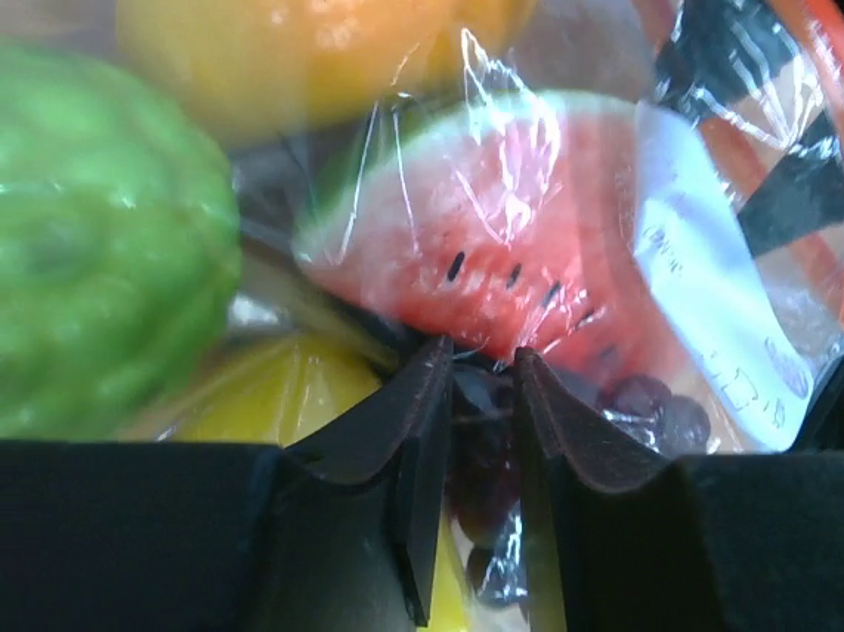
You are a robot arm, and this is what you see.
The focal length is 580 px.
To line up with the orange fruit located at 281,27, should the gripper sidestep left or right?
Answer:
left
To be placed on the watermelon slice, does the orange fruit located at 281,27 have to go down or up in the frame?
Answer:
down
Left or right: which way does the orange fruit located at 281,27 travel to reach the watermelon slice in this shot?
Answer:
right
